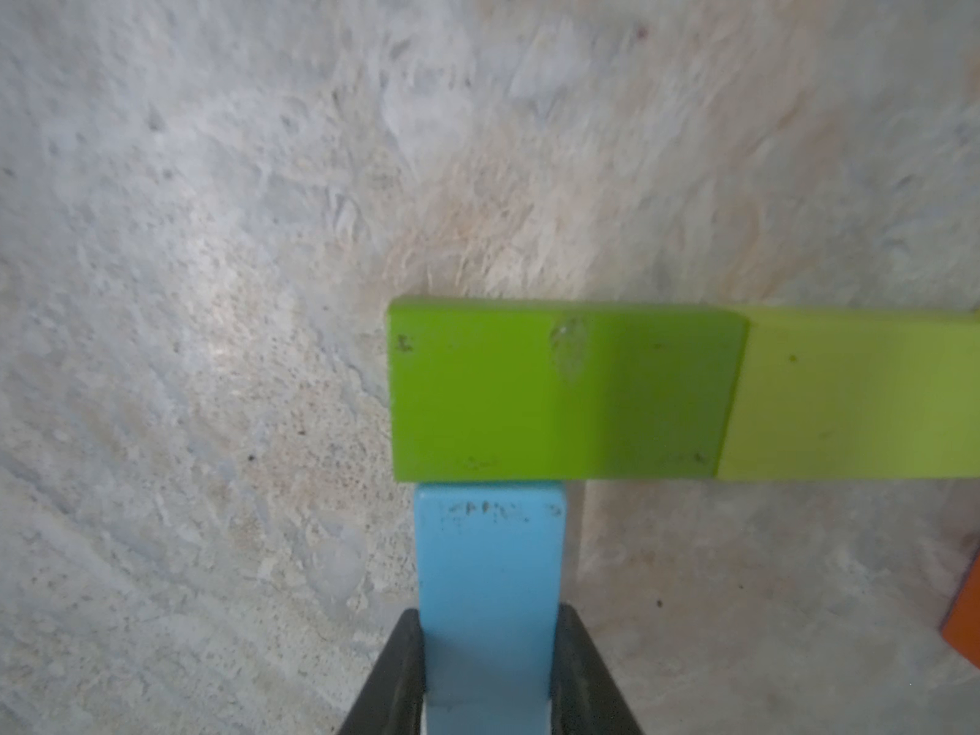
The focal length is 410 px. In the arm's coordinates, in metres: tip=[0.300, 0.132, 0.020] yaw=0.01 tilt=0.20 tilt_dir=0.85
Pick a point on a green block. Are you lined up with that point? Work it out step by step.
Green block: at (563, 392)
Spot straight below the gripper: (487, 624)
Error right in the image ~ 0.011 m
Error up in the image ~ 0.055 m
Image right, in the arm's axes = (cos(yaw), sin(yaw)) = (cos(0.01), sin(0.01)) = (1.000, 0.010)
Image up, in the arm's axes = (-sin(yaw), cos(yaw)) = (-0.010, 1.000)
Move = error right * image right + error up * image up = 0.011 * (1.000, 0.010) + 0.055 * (-0.010, 1.000) = (0.010, 0.055) m
Goal = tip + move = (0.300, 0.132) + (0.010, 0.055) = (0.310, 0.187) m
Distance to move = sqrt(0.010**2 + 0.055**2) = 0.056 m
Lined up (within 0.02 m)? 0.056 >= 0.02, so no
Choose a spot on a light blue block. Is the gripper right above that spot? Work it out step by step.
Light blue block: at (490, 553)
Spot straight below the gripper: (487, 624)
Error right in the image ~ -0.001 m
Error up in the image ~ 0.025 m
Image right, in the arm's axes = (cos(yaw), sin(yaw)) = (cos(0.01), sin(0.01)) = (1.000, 0.010)
Image up, in the arm's axes = (-sin(yaw), cos(yaw)) = (-0.010, 1.000)
Move = error right * image right + error up * image up = -0.001 * (1.000, 0.010) + 0.025 * (-0.010, 1.000) = (-0.001, 0.025) m
Goal = tip + move = (0.300, 0.132) + (-0.001, 0.025) = (0.299, 0.157) m
Distance to move = sqrt((-0.001)**2 + 0.025**2) = 0.025 m
Lined up (within 0.02 m)? 0.025 >= 0.02, so no
